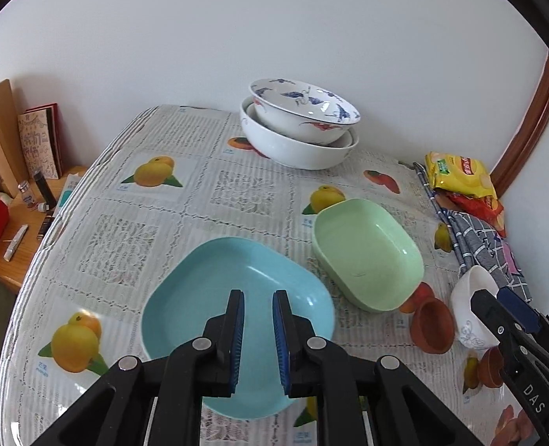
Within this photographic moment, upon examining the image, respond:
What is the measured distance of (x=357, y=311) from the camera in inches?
9.41

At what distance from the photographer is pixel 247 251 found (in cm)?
22.6

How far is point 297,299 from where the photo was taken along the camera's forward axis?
21.1 cm

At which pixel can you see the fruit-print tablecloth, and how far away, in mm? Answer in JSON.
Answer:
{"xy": [136, 223], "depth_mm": 241}

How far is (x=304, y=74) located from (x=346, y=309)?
0.42 meters

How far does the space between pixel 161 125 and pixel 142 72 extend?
0.15 meters

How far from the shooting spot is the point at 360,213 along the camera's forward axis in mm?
320

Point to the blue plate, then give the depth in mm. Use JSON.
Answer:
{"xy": [209, 290], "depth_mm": 207}

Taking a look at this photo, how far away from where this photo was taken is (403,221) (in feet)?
1.16

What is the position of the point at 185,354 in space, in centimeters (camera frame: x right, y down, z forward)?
(-2.9, 4.3, 6.6)

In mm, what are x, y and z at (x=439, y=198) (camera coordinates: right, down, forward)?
(361, -57, 434)

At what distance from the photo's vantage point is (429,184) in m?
0.45

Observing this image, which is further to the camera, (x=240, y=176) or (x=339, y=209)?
(x=240, y=176)

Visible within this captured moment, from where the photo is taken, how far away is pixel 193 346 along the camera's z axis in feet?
0.23

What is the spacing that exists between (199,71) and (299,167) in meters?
0.29

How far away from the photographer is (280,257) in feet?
0.71

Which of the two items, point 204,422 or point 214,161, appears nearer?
point 204,422

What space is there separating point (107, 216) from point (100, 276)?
80 mm

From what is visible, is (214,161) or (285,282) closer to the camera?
(285,282)
